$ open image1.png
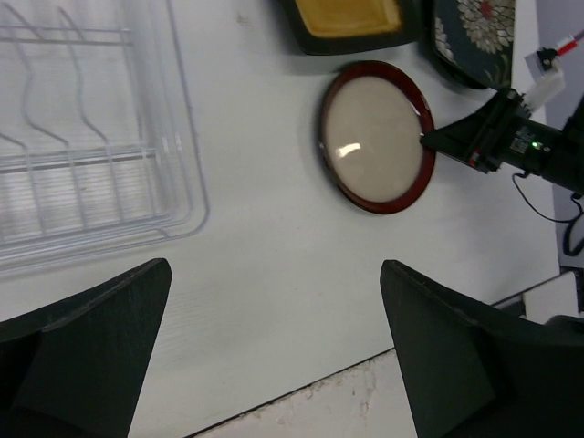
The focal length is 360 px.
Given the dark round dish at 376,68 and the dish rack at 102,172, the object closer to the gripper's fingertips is the dish rack.
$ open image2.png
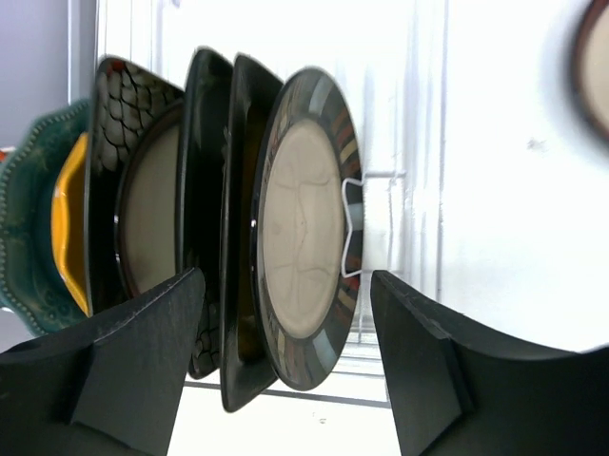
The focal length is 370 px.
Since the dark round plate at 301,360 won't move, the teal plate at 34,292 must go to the right in the image to meet it.
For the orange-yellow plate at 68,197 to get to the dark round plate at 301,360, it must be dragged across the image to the right.
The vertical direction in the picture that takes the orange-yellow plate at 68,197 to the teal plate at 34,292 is down.
